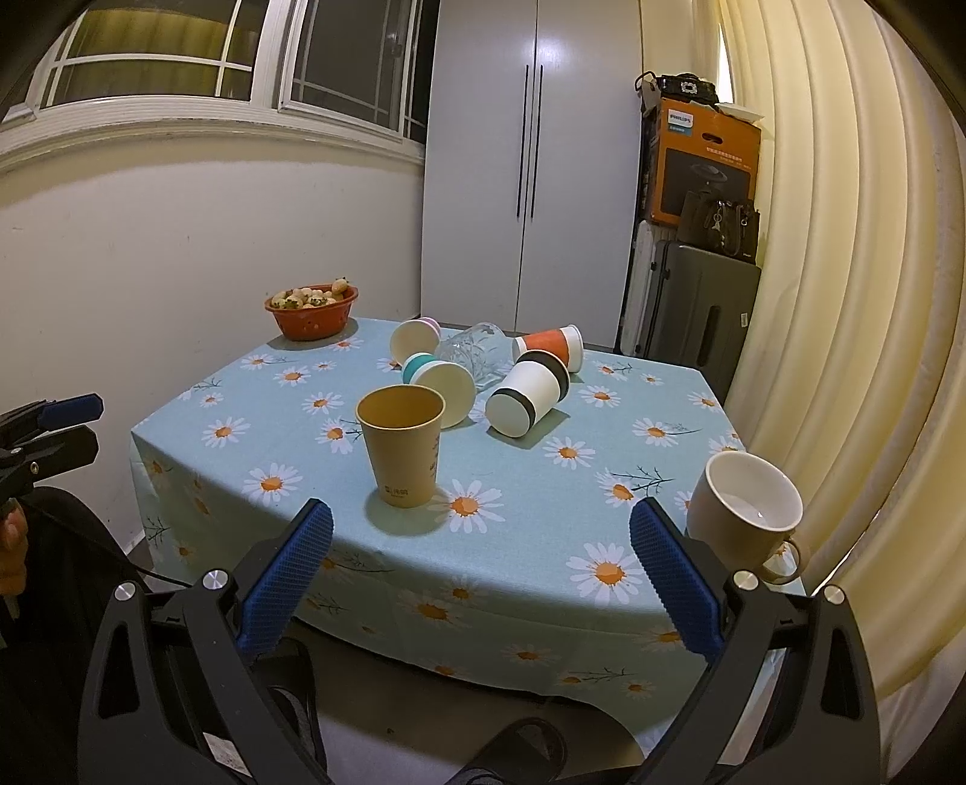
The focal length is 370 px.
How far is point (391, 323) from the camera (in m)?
0.72
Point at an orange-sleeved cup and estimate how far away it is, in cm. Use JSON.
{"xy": [565, 342], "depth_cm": 51.4}
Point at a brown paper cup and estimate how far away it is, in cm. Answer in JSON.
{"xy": [400, 418], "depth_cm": 31.5}
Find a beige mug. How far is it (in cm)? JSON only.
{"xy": [753, 502], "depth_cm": 27.0}
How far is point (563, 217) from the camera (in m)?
1.51
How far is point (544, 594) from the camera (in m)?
0.24
